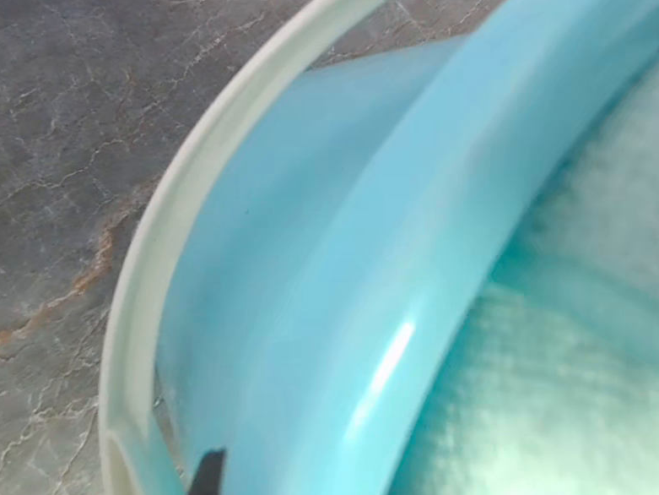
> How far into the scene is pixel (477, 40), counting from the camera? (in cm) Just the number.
7.0
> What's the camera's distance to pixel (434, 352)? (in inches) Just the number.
2.5
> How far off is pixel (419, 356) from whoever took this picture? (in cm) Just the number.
6.3
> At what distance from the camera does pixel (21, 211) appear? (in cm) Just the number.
25.5
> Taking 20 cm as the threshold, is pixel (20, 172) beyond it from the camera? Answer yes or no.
Yes.
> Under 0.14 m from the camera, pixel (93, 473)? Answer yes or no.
No.
